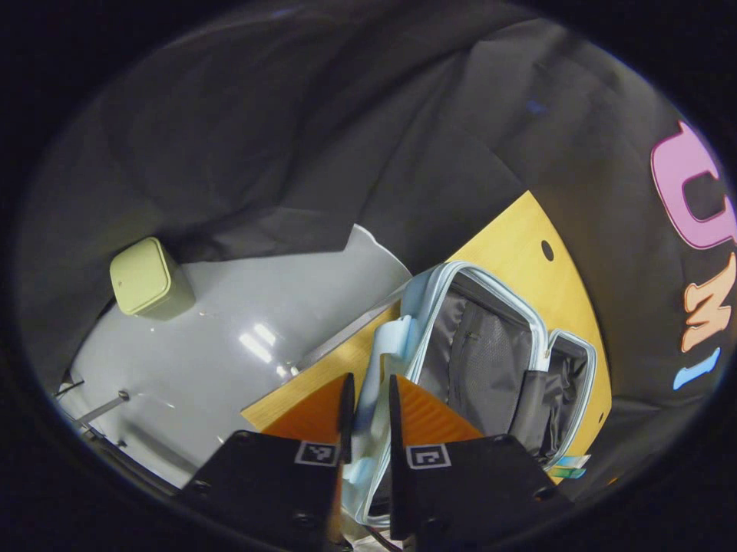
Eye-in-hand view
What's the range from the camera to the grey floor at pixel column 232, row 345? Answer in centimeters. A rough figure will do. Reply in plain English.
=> Approximately 73 cm.
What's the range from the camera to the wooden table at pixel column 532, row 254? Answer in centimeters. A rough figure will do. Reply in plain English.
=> Approximately 44 cm.
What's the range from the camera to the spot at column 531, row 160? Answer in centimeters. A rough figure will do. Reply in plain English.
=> Approximately 47 cm.
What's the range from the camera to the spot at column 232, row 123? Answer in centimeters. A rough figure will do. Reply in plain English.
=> Approximately 32 cm.
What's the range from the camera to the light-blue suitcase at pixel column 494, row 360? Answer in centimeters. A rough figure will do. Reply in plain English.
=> Approximately 25 cm.
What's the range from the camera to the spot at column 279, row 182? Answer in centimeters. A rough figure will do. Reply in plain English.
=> Approximately 61 cm.
